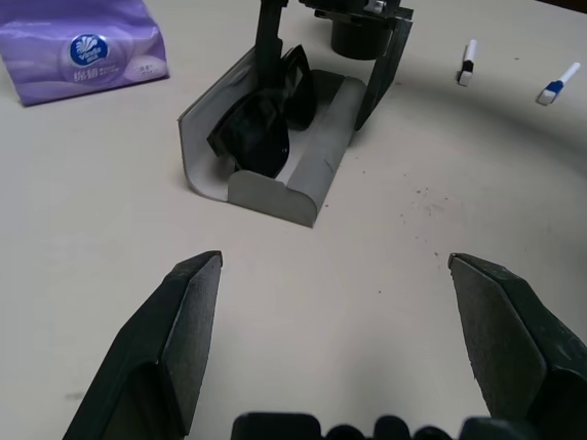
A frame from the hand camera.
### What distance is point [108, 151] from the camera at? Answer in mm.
279 mm

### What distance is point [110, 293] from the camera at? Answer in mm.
200 mm

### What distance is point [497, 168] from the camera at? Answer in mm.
295 mm

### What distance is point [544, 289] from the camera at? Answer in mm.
219 mm

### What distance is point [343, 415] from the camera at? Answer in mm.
167 mm

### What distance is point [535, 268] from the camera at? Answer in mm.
230 mm

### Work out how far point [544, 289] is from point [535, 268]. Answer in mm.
15 mm

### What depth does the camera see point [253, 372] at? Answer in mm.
178 mm

